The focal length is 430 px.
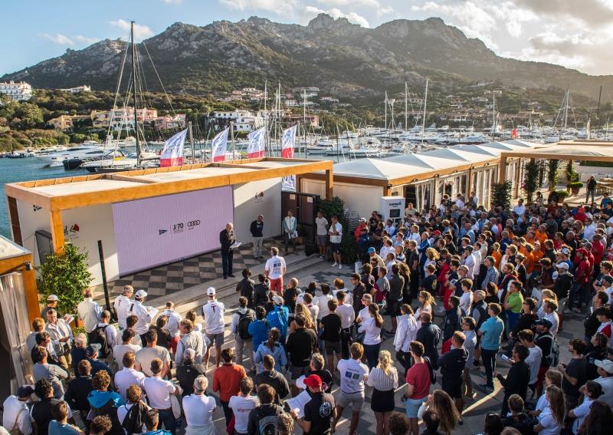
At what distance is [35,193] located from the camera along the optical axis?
8164 millimetres

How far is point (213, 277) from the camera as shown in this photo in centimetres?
1148

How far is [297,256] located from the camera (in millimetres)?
13352

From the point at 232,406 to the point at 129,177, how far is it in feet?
26.7

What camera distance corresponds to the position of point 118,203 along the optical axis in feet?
35.2

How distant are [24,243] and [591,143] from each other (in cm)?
2740

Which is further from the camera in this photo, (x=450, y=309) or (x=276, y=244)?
(x=276, y=244)

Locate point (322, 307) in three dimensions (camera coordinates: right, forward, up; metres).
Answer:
(0.26, 7.04, -1.48)

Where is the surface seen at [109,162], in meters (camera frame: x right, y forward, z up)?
(-31.06, 66.94, 8.69)

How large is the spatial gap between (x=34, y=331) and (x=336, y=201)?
9503 mm

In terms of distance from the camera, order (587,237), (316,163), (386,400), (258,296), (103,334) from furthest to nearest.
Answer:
(316,163)
(587,237)
(258,296)
(103,334)
(386,400)

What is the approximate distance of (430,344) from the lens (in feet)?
18.9

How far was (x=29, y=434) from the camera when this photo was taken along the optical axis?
4418mm

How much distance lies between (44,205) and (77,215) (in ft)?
8.21

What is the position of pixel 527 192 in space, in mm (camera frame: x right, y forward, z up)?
(11275, 21688, 1290)

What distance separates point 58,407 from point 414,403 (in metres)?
3.74

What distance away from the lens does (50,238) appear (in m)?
9.48

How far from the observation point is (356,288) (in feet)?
25.1

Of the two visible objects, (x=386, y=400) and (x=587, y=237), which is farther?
(x=587, y=237)

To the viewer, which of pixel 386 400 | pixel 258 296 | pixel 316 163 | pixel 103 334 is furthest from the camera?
pixel 316 163

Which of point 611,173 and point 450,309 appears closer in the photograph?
point 450,309

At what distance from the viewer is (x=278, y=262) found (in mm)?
9336

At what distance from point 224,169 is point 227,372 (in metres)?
8.66
